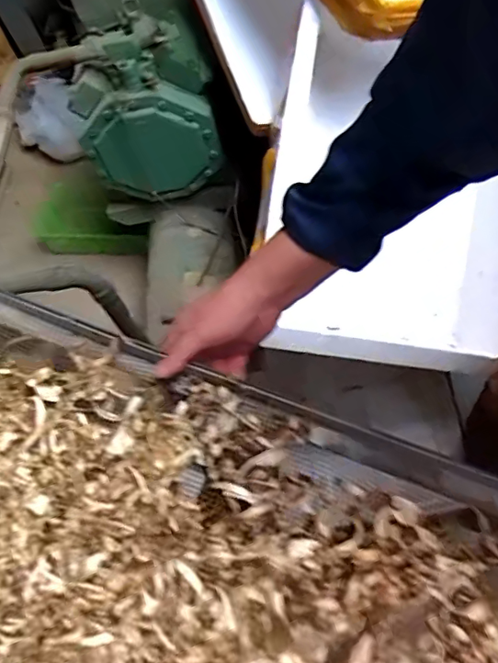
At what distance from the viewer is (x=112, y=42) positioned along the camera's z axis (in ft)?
3.088

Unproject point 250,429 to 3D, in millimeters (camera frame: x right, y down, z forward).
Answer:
(3, 90, 520)

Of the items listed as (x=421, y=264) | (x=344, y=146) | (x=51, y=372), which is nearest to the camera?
(x=344, y=146)

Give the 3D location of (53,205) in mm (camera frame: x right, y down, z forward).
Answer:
(-571, -379, 1611)

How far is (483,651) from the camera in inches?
16.47

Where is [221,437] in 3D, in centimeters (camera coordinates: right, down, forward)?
(-2.3, 9.5, 50.9)

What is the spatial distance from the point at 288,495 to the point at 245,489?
37mm

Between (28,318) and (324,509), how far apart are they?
36.4 centimetres

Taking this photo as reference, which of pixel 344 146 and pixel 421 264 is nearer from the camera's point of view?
pixel 344 146

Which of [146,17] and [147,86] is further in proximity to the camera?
[146,17]

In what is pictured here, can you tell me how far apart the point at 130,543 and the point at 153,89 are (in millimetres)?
828

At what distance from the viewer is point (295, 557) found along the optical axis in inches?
18.00

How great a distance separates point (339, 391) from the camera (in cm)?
113.5

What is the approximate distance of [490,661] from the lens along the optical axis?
41.4cm

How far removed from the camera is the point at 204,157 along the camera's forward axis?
1272 millimetres

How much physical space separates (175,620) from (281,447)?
0.156 metres

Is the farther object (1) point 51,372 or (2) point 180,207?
(2) point 180,207

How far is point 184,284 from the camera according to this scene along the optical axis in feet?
3.938

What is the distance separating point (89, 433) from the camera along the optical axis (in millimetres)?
522

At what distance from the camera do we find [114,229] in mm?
1599

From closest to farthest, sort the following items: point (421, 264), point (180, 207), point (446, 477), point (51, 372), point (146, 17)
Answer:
point (446, 477) < point (51, 372) < point (421, 264) < point (146, 17) < point (180, 207)

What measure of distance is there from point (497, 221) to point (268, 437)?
0.630 meters

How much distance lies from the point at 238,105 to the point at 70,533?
0.915m
